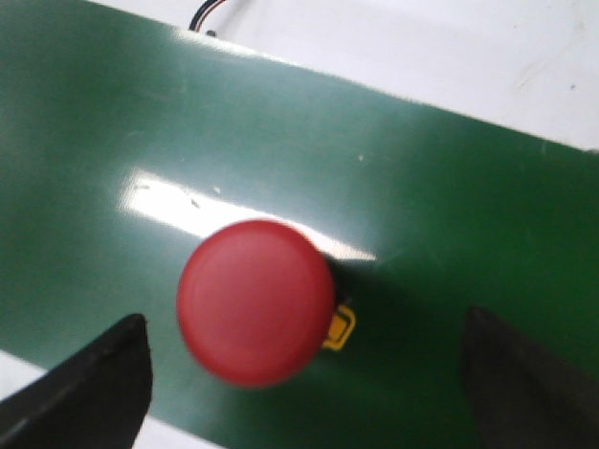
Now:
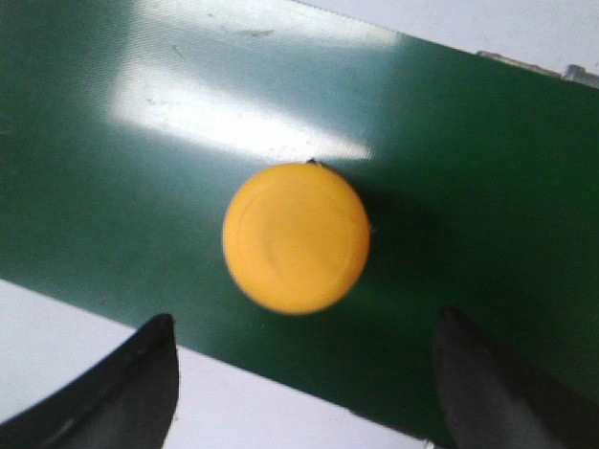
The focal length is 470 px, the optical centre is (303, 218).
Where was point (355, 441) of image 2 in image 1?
out of view
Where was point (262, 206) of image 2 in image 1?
moved
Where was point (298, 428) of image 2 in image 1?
out of view
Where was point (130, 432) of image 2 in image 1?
on the gripper
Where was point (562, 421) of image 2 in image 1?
on the gripper
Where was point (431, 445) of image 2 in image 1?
out of view
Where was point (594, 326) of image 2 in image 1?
out of view
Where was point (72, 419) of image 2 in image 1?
on the gripper
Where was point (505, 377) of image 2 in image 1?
on the gripper
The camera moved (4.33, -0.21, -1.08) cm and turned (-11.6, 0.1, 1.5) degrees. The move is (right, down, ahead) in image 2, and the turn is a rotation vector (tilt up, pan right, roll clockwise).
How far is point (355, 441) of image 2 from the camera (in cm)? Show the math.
Same point in image 1: out of view, so can't triangulate
Estimated depth ≈ 26.9 cm
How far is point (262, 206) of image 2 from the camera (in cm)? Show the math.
Same point in image 1: it moved, so can't triangulate
Estimated depth ≈ 13.9 cm
